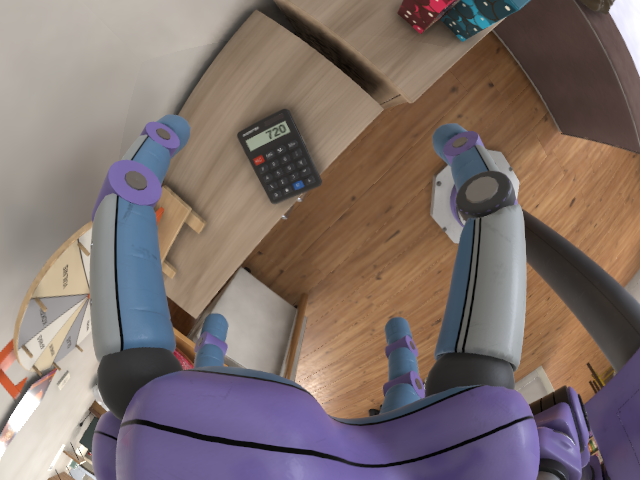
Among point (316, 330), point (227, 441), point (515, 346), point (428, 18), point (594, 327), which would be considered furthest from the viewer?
point (316, 330)

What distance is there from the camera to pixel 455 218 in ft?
3.912

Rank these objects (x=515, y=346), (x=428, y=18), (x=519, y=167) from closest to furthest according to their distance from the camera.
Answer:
(x=515, y=346)
(x=428, y=18)
(x=519, y=167)

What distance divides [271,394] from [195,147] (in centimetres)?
51.0

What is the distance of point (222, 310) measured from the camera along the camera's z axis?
44.38 inches

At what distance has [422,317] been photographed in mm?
1569

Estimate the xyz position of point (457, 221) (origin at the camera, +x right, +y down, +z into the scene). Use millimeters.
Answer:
(687, -92, 1192)

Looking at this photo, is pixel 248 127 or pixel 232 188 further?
pixel 232 188

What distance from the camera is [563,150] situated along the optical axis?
0.995 m

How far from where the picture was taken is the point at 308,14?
287mm

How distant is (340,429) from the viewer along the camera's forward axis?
38mm

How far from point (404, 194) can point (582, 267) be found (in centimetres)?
90.0

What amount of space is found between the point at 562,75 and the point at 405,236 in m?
1.150

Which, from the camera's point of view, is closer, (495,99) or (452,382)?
(452,382)

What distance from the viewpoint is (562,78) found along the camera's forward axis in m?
0.625

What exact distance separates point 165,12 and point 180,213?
372mm

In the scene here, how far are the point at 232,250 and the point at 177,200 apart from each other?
6.10 inches

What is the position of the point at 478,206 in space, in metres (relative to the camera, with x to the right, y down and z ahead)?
(0.051, -0.011, 0.073)

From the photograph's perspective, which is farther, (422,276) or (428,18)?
(422,276)

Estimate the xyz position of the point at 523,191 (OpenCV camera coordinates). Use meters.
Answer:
(1.133, -0.270, 1.144)

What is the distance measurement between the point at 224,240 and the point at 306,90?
332 mm

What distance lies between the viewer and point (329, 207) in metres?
1.318

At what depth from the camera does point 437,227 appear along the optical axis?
1300 millimetres
